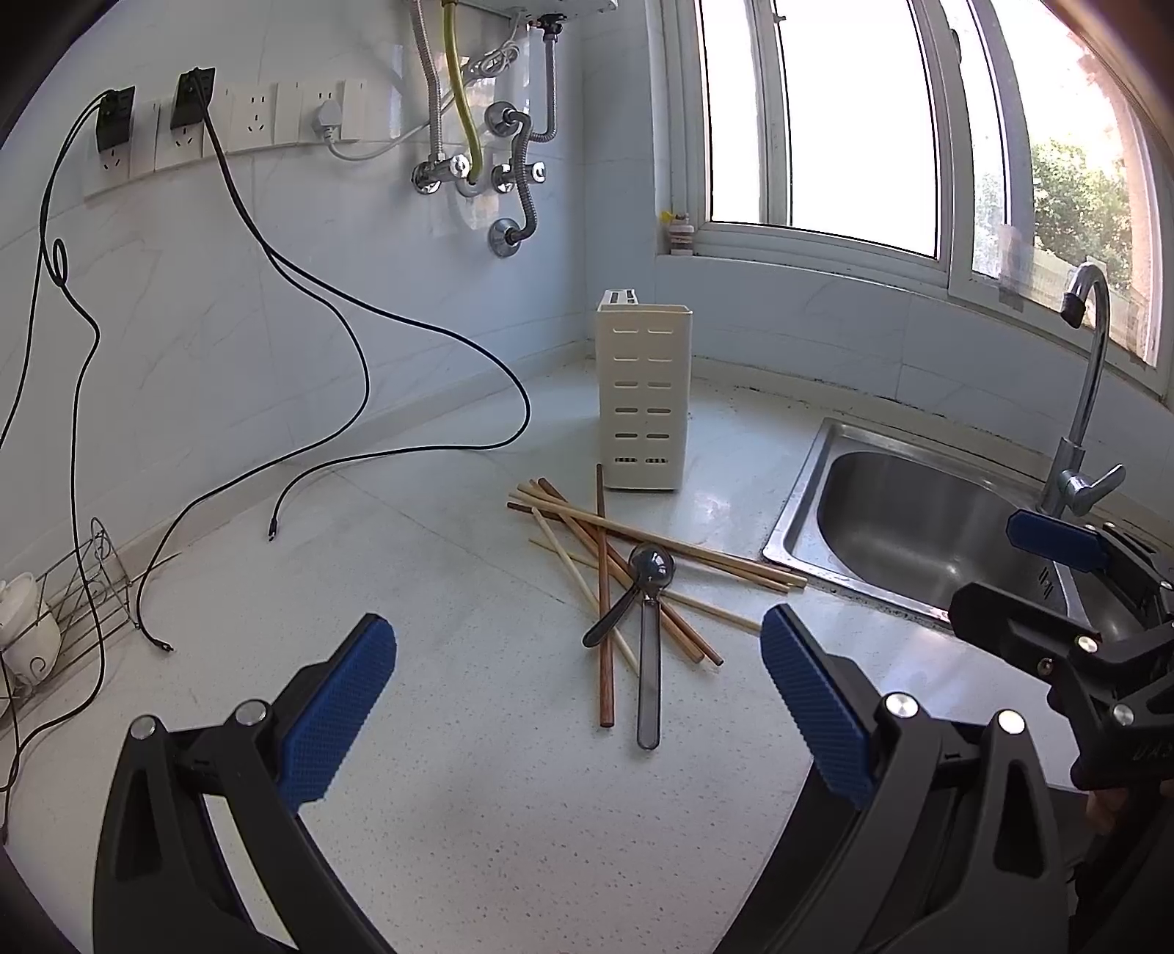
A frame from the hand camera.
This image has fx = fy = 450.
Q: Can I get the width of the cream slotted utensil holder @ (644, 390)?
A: Looks like 0.08 meters.
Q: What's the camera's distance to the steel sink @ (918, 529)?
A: It's 0.52 meters away.
